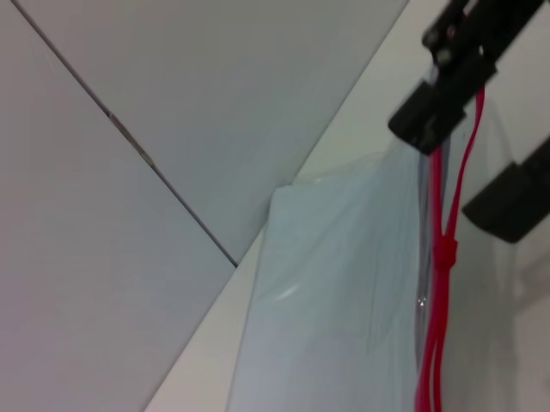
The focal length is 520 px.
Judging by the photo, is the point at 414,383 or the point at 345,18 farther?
the point at 345,18

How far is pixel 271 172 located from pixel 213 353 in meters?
0.174

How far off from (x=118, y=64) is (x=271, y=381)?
239mm

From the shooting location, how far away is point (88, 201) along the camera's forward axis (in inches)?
13.91

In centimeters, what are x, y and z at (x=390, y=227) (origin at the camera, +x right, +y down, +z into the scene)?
(9.1, 1.4, 39.5)

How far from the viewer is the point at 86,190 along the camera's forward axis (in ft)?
1.154

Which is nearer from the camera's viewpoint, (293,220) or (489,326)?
(489,326)

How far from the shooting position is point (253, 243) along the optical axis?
0.478 meters

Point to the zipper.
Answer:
(440, 282)

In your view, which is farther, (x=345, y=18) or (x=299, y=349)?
(x=345, y=18)

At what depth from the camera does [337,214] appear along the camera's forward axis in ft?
1.447

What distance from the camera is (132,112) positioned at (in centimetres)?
37.2

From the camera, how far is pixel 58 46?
0.328 meters

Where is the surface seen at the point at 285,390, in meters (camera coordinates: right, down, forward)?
(0.011, 0.119, 0.342)

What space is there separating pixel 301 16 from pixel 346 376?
33.8 cm

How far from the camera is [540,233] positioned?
0.327 m

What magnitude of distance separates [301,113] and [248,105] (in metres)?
0.076

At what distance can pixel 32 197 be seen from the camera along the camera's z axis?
32.5 centimetres
